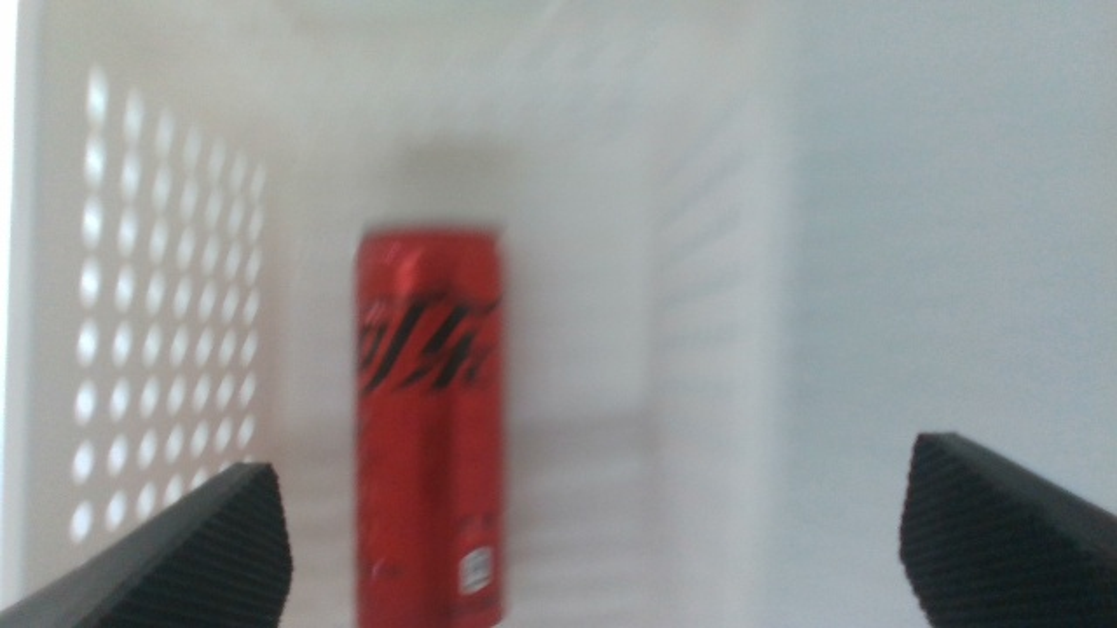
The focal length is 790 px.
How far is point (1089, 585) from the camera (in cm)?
7.9
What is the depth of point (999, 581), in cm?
9.5
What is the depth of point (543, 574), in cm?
32.2
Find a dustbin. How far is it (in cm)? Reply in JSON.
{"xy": [142, 351], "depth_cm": 22.7}
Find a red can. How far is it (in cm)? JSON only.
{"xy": [428, 428], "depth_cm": 26.1}
